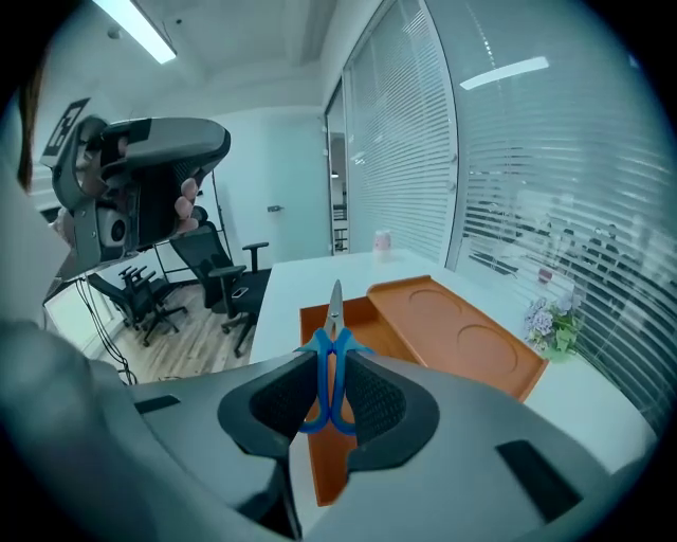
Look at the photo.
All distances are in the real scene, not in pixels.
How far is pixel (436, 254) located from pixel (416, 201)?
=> Roughly 0.250 metres.
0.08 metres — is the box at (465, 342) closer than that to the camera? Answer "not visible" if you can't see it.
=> Nope.
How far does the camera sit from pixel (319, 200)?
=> Roughly 2.123 metres.
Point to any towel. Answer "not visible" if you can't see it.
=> not visible
